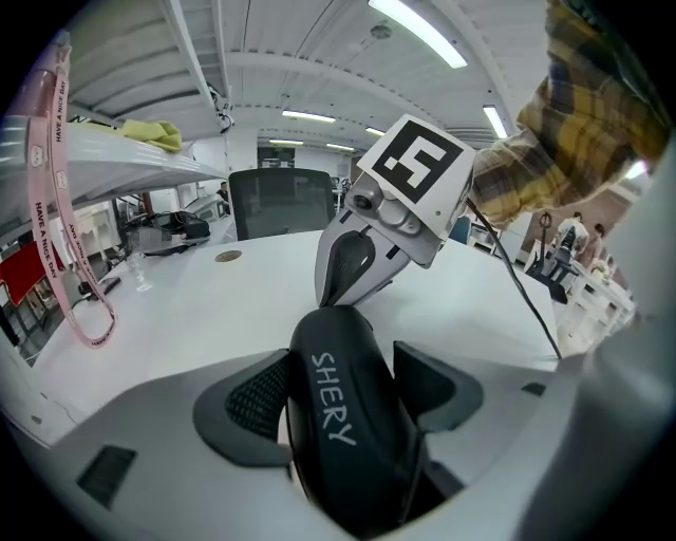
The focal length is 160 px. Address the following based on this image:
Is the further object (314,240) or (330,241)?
(314,240)

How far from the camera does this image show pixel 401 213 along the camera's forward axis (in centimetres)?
12.7

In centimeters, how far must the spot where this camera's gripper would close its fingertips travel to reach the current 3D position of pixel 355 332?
0.9

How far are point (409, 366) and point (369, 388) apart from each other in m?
0.029

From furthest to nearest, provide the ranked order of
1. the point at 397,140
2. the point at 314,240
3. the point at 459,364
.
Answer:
the point at 314,240 → the point at 397,140 → the point at 459,364

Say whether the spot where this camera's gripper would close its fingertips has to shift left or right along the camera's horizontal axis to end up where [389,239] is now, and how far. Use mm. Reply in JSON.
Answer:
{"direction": "right", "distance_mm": 37}

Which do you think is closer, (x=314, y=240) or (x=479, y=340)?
(x=479, y=340)

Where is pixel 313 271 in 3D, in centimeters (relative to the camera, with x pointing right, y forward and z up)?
(-4.8, 27.9, -0.2)

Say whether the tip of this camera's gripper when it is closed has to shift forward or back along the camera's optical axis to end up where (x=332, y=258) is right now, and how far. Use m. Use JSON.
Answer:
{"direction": "forward", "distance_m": 0.063}

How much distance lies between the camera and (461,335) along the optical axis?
166mm

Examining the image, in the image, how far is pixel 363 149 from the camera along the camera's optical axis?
4961 millimetres

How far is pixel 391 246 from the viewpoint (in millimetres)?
145

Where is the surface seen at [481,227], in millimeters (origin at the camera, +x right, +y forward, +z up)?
(3409, 3072, 1021)

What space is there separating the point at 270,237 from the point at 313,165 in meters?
5.643

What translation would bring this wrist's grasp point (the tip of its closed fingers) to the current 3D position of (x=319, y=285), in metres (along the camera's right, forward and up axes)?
(-0.031, 0.064, 0.036)

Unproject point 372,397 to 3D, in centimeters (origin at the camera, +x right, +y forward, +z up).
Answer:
(1.8, 7.6, -7.3)

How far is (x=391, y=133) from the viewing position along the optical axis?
10.9 cm

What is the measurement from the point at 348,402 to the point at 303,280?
0.642 ft

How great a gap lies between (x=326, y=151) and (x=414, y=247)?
647.1 centimetres

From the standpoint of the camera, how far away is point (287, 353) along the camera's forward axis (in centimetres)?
9.9

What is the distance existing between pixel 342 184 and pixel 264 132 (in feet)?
10.170

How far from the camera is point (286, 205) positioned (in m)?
0.685

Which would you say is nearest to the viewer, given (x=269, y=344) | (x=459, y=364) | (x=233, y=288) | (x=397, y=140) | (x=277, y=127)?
(x=459, y=364)

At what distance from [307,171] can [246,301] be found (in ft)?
2.463

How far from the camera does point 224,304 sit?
0.610 feet

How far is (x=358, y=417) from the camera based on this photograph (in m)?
0.065
